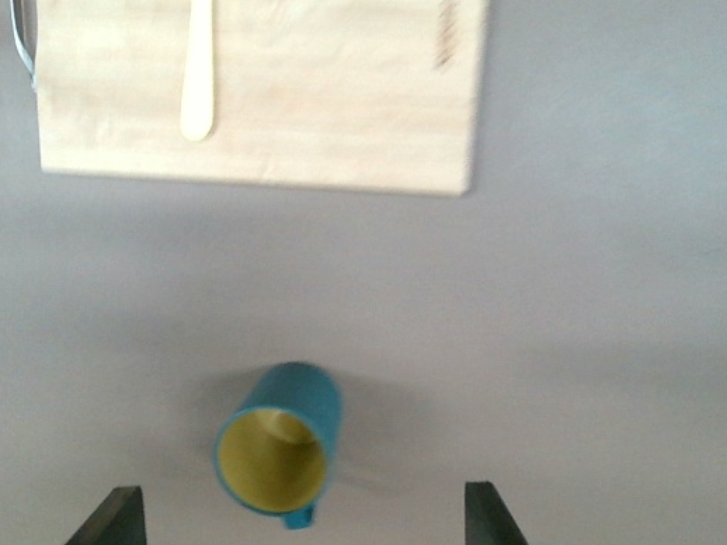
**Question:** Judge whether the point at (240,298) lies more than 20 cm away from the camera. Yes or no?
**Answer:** yes

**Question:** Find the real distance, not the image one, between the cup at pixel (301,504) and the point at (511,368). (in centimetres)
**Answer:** approx. 19.2 cm

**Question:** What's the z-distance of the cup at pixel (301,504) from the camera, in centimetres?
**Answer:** approx. 37.0 cm

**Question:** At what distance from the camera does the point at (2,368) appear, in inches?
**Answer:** approx. 18.1 in

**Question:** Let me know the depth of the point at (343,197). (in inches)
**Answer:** approx. 16.2 in

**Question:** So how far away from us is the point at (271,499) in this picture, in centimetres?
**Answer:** approx. 38.2 cm

